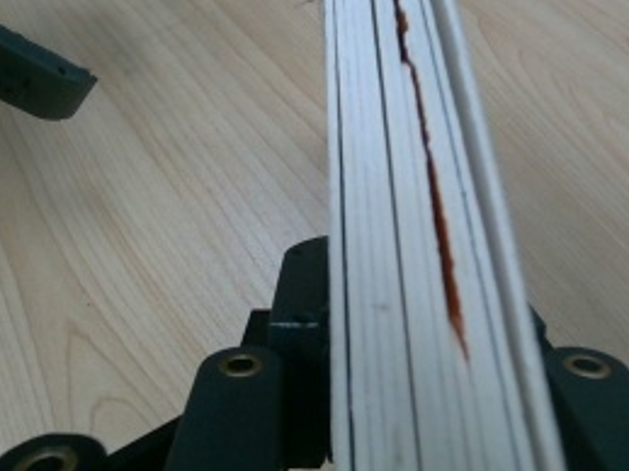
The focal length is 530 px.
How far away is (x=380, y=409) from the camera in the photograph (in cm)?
6.2

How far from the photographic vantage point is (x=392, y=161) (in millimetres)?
85

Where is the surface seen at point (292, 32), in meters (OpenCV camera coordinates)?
(-0.011, -0.102, 0.268)

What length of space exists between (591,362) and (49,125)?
0.24 metres

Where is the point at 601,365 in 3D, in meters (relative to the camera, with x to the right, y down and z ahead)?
(0.041, 0.018, 0.072)

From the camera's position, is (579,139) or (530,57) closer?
(579,139)

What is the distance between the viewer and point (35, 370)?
17.7 centimetres

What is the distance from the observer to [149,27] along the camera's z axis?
0.28m

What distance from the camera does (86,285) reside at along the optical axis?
0.19 metres

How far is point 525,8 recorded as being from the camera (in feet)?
0.89

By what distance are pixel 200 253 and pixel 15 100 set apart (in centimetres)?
7.8

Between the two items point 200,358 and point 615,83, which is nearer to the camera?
point 200,358

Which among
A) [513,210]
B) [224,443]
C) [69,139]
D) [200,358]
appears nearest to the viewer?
[224,443]

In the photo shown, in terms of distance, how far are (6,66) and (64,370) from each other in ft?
0.32

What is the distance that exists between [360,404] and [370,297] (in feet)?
0.05

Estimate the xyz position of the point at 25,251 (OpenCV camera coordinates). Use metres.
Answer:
(-0.109, 0.006, 0.203)

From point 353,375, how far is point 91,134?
0.682ft

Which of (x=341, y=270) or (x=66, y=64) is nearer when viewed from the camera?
(x=341, y=270)

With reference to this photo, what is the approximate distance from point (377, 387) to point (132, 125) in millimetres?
206

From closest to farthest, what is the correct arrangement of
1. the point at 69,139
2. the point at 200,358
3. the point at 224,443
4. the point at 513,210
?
1. the point at 224,443
2. the point at 200,358
3. the point at 513,210
4. the point at 69,139

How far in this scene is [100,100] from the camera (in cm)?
24.7

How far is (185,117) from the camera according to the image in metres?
0.24

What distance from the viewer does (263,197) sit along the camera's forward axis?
213mm
